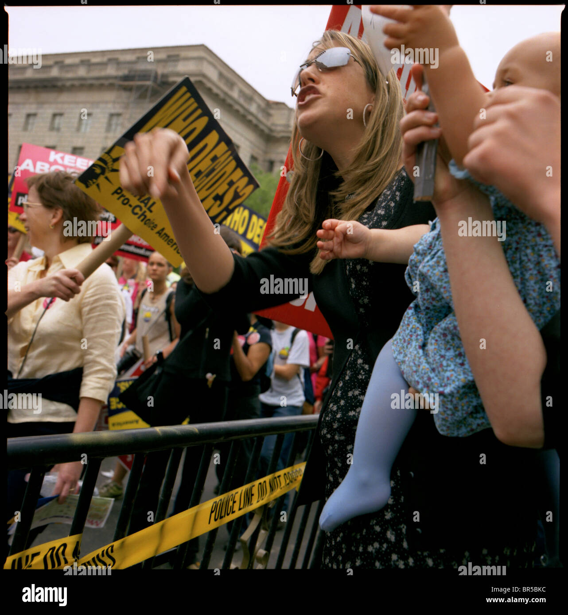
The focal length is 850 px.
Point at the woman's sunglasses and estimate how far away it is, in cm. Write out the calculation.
Position in the image: (324, 63)
Opposite edges: (290, 88), (350, 49)
Apparent size = sqrt((350 - 290)**2 + (88 - 49)**2) = 72 px
Actual size ~ 11.0 cm
Depth = focal length * actual size / apparent size = 850 * 11.0 / 72 = 129.9 cm
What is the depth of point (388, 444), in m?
1.07
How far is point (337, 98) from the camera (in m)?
1.29
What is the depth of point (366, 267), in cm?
118.6
